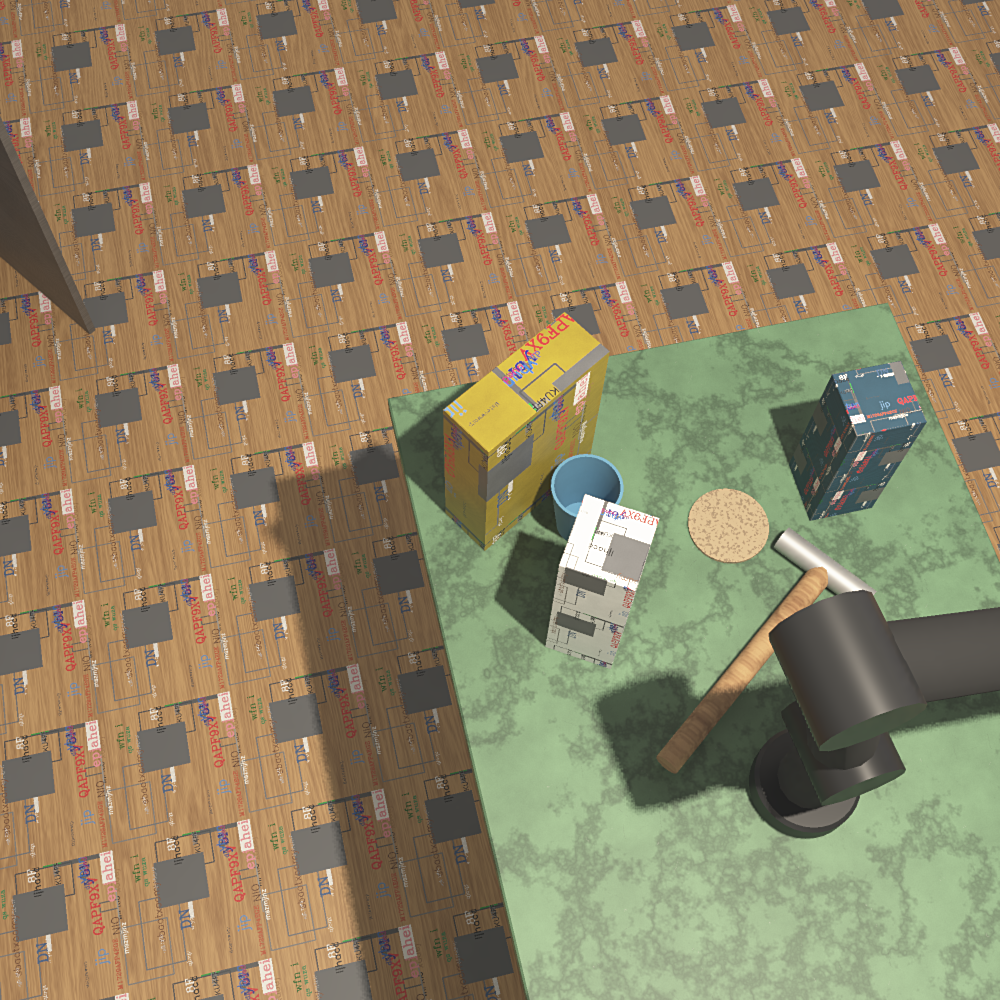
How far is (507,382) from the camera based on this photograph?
123.9 cm

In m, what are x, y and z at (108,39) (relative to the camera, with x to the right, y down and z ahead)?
(-0.804, -0.945, 2.755)

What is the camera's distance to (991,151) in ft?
8.82

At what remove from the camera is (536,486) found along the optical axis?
4.537 ft

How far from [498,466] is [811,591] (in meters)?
0.36

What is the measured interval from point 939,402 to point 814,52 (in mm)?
847

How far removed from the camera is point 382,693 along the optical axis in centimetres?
216.5

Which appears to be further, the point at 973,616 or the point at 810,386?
the point at 810,386

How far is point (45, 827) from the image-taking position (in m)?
2.06

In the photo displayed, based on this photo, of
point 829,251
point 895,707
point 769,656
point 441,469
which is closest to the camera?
point 895,707

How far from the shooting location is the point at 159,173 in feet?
8.56

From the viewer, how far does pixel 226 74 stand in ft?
8.93

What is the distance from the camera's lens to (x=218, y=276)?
250.8cm

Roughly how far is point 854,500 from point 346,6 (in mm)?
1875

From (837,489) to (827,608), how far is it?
0.50 metres

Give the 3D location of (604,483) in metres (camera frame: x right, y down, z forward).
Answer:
(0.108, -0.017, 1.385)

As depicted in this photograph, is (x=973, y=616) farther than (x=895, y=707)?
Yes
